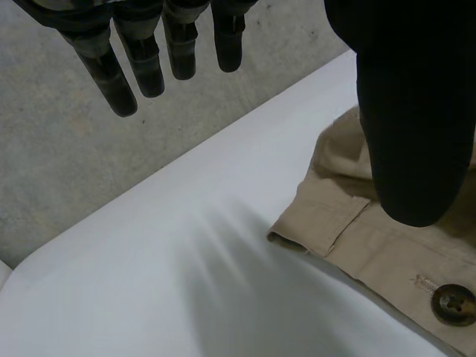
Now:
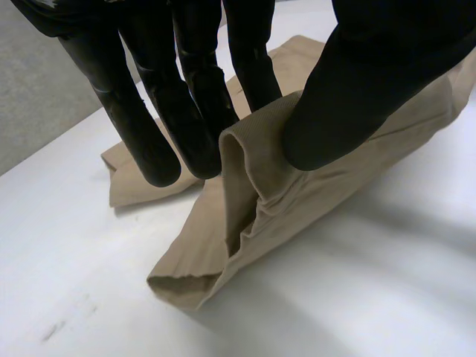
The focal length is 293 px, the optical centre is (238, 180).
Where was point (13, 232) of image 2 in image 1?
[141, 264]
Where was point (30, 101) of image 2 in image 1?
[176, 99]
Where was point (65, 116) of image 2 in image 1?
[210, 119]
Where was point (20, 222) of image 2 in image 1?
[151, 250]
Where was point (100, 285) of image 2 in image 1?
out of view
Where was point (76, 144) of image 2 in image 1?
[223, 151]
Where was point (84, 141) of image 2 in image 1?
[234, 148]
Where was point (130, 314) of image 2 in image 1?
out of view
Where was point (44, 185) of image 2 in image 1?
[183, 200]
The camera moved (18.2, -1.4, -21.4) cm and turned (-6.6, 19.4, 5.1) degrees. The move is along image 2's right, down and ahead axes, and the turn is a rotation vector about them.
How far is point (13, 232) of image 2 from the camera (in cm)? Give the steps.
In image 1: (141, 264)
Lens distortion: small
Without the rotation = (141, 264) rotated by (6.6, -19.4, -5.1) degrees = (26, 255)
Parallax in y = 255 − 232 = 23 px
Pixels from centre = 255 − 180 = 75 px
Depth = (focal length × move down − pixels from centre × move ahead) ÷ parallax = (293 × (-1.4) − 75 × (-21.4)) ÷ 23 = (-410.2 − (-1605)) ÷ 23 = 1194.8 ÷ 23 = 51.9 cm
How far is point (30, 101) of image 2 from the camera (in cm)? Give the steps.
In image 1: (176, 99)
Lens distortion: small
Without the rotation = (176, 99) rotated by (6.6, -19.4, -5.1) degrees = (43, 57)
Parallax in y = 57 − 101 = -44 px
Pixels from centre = 57 − 180 = -123 px
Depth = (focal length × move down − pixels from centre × move ahead) ÷ parallax = (293 × (-1.4) − (-123) × (-21.4)) ÷ (-44) = (-410.2 − 2632.2) ÷ (-44) = -3042.4 ÷ (-44) = 69.1 cm
